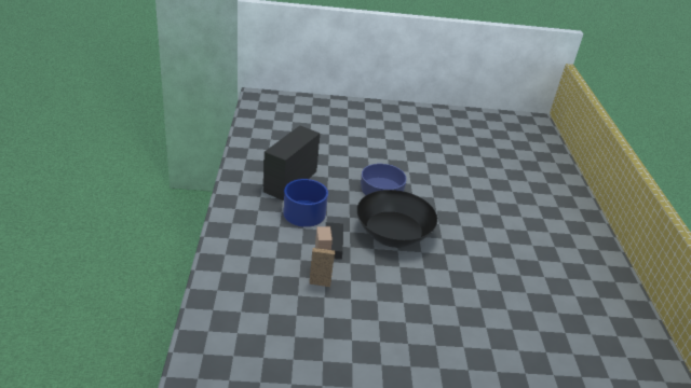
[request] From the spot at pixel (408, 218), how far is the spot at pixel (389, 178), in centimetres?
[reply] 14.1 cm.
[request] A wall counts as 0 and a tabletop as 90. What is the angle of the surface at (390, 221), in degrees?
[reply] 90 degrees.
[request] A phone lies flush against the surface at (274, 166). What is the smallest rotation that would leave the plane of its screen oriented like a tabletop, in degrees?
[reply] 90 degrees.
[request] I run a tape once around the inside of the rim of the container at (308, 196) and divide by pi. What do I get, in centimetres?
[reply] 7.6 cm.
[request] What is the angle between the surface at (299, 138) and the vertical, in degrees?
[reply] 90 degrees.
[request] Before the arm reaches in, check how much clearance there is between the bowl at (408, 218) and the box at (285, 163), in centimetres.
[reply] 14.7 cm.
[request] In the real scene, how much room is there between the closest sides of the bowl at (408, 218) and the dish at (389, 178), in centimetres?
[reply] 1.5 cm.
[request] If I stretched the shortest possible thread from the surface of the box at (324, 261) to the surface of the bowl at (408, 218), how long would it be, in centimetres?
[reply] 11.7 cm.
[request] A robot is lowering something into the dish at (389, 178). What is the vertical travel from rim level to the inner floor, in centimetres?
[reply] 3.3 cm.
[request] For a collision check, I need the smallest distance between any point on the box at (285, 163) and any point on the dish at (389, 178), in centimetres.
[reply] 9.9 cm.
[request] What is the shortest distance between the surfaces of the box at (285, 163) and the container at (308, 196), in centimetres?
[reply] 1.5 cm.
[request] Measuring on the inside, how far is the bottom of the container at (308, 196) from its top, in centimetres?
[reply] 4.9 cm.
